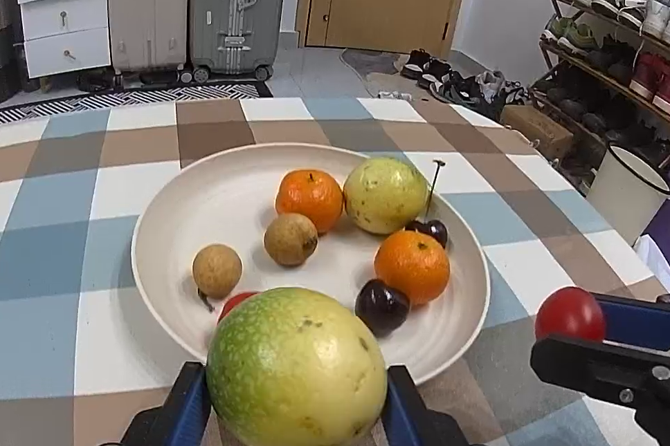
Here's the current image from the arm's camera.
<question>On the image's horizontal axis, does the large yellow-green round fruit at pixel (385,189) fall left or right of the white bin at pixel (627,189)?</question>
<answer>left</answer>
<question>Compared with 3 inches, is the large yellow-green round fruit at pixel (385,189) wider?</question>
<answer>No.</answer>
<question>If someone dragged the white bin at pixel (627,189) to the large yellow-green round fruit at pixel (385,189), would that drag bring the object closer to the camera or farther from it?</question>
<answer>closer</answer>
<question>Tell me whether the large yellow-green round fruit at pixel (385,189) is left or right of the plate at pixel (223,198) in the image.</question>
<answer>right</answer>
